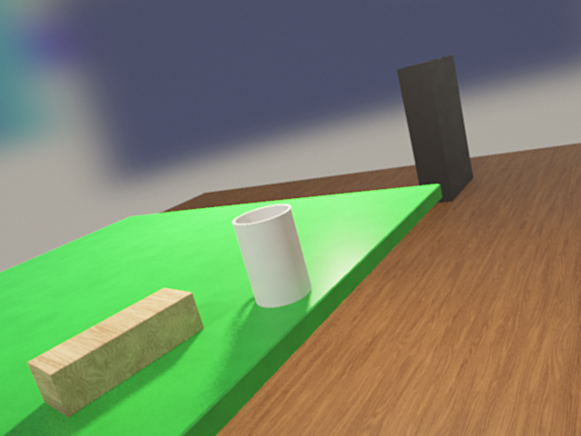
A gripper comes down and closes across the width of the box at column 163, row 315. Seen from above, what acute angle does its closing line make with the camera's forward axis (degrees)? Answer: 48
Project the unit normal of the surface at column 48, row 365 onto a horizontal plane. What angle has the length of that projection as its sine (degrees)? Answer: 0
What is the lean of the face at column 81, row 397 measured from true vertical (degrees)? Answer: 0
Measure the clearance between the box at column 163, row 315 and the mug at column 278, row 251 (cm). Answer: 7
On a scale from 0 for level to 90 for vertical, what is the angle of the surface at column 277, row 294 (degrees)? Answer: 90
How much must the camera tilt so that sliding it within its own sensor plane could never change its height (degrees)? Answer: 76
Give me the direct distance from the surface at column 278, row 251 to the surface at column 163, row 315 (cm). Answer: 15
